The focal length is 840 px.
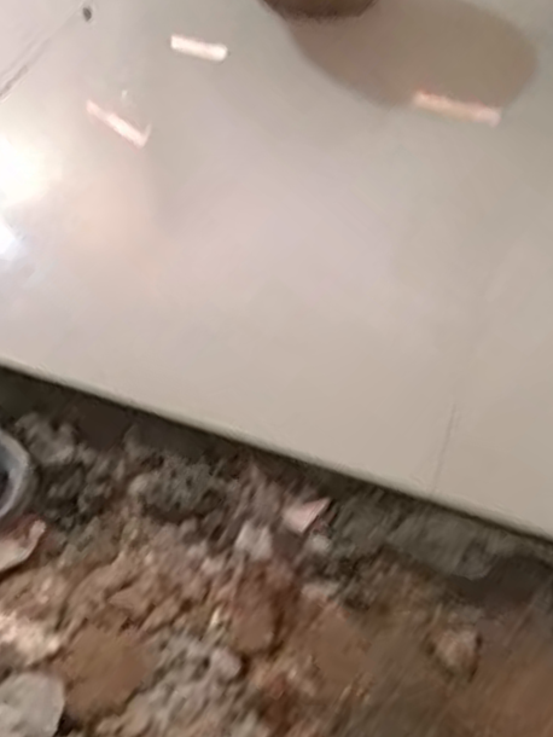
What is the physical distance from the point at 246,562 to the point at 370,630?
11.0 centimetres

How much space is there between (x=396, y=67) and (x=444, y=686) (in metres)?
0.983

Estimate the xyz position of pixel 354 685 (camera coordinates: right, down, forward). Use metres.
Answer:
(0.060, 0.233, 0.649)

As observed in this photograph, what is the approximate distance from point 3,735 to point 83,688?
61 mm

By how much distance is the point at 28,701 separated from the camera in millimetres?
618

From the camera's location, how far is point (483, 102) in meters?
1.180

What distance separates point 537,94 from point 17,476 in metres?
0.820

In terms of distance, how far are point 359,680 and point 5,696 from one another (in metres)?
0.252

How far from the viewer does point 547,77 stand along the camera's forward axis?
1.061m

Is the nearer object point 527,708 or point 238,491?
point 527,708

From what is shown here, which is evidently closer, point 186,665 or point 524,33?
point 186,665

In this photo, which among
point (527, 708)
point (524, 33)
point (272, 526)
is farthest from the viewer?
point (524, 33)

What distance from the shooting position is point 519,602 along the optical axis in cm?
66.8

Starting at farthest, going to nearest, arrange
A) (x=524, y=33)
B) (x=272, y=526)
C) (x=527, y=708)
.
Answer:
(x=524, y=33) > (x=272, y=526) > (x=527, y=708)

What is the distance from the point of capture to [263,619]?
671mm

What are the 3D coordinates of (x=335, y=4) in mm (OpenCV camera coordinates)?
(77, -479, 1060)

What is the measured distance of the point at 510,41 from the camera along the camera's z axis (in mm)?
1079

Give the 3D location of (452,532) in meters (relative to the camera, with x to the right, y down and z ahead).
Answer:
(0.145, 0.132, 0.694)

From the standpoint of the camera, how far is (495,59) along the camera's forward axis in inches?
43.84

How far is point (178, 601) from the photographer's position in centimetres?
68.4

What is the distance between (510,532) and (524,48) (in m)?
0.690

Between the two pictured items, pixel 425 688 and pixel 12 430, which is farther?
pixel 12 430

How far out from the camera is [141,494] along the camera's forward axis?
2.401ft
